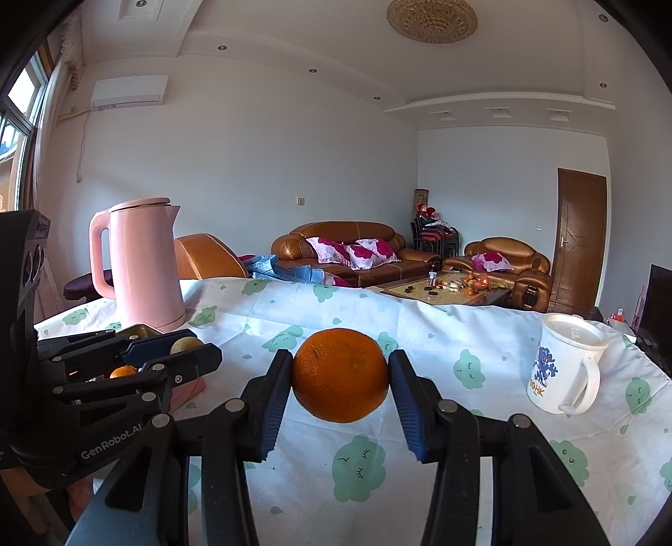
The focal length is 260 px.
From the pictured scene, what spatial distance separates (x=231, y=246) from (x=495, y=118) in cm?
424.3

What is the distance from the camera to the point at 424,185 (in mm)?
4285

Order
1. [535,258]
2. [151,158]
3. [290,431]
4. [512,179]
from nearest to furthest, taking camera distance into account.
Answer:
[290,431] → [151,158] → [535,258] → [512,179]

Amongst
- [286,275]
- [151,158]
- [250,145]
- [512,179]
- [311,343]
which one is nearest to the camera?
[311,343]

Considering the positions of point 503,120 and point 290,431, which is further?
point 503,120

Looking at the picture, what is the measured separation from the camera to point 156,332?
277 mm

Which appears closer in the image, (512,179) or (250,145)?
(250,145)

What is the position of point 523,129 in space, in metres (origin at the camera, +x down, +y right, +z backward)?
(-2.560, 2.948, -2.728)

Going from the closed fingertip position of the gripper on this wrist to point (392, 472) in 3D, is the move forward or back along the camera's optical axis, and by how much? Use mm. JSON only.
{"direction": "forward", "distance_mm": 33}

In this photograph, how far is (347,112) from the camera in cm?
303.6

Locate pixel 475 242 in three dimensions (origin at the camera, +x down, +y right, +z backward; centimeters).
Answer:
(-70.9, 207.7, -350.1)

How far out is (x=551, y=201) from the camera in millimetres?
2705

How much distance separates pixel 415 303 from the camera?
39.2 centimetres

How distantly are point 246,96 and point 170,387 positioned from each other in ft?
10.145

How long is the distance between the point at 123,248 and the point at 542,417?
0.618m

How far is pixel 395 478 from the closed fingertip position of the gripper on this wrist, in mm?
120

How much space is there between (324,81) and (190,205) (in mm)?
2354

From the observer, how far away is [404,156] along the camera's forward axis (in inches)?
157.35

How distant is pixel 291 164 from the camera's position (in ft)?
8.928

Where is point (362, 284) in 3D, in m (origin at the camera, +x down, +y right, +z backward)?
(-0.050, 0.220, -2.435)

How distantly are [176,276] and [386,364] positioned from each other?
42.4 centimetres

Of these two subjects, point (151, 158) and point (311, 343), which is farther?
point (151, 158)

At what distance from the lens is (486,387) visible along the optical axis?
10.34 inches

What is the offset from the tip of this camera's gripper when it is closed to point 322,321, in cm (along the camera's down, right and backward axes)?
(1.3, -2.6, -26.4)

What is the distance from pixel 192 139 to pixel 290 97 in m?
1.316

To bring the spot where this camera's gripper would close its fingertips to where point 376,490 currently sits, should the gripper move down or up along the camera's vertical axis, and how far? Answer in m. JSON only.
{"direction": "down", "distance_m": 0.112}

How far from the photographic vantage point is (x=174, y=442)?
0.058m
